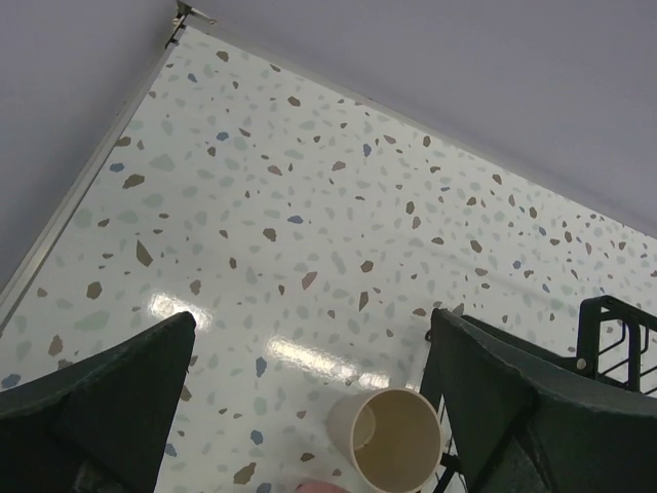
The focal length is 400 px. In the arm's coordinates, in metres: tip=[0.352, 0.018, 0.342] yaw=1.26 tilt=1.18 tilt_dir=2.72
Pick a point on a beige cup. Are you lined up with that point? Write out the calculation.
Beige cup: at (386, 428)
Going straight down, the gripper lands at: (247, 361)
Offset right in the image ≈ 0.151 m
Offset up in the image ≈ -0.071 m
Image right, in the arm's axes = (cos(yaw), sin(yaw)) = (cos(1.26), sin(1.26)) = (0.306, 0.952)
Image up, in the arm's axes = (-sin(yaw), cos(yaw)) = (-0.952, 0.306)
Move = offset right * image right + offset up * image up = 0.151 * (0.306, 0.952) + (-0.071) * (-0.952, 0.306) = (0.114, 0.122) m
New position = tip + move = (0.352, 0.018) + (0.114, 0.122) = (0.466, 0.140) m
Length of the move = sqrt(0.114^2 + 0.122^2) = 0.167 m
Lined up (within 0.02 m)? 0.167 >= 0.02, so no
